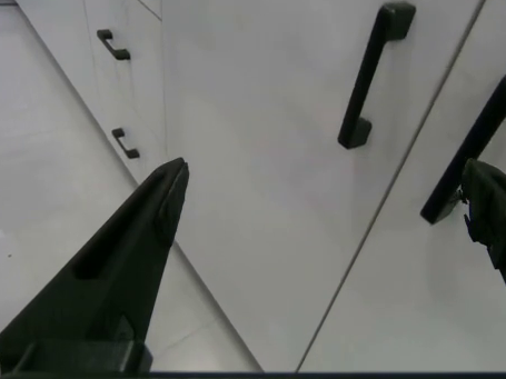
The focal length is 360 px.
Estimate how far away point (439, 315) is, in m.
0.25
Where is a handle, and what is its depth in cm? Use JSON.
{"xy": [395, 17], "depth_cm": 19.6}
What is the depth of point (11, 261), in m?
0.75
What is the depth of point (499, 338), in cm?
21.8
